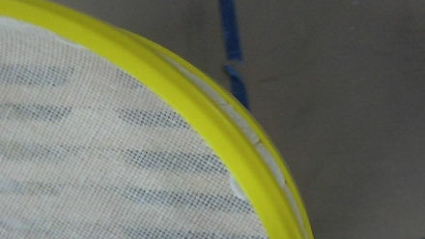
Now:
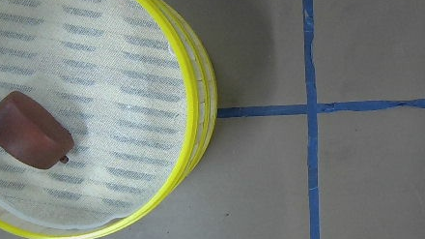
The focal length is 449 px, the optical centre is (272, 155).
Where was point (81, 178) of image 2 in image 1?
out of view
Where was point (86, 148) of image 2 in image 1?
out of view
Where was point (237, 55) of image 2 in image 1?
hidden
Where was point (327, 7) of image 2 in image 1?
[272, 112]
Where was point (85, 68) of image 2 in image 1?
out of view
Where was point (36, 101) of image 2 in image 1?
out of view
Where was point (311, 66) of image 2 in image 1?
hidden
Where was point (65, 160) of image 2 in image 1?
out of view
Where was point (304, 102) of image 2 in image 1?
out of view
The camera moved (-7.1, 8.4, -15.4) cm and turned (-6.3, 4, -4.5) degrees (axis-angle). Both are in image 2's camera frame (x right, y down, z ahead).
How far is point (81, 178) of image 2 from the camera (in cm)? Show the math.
In image 1: out of view, so can't triangulate
Depth ≈ 38.5 cm
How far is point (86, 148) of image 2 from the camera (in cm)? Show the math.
In image 1: out of view, so can't triangulate
Depth ≈ 37.9 cm
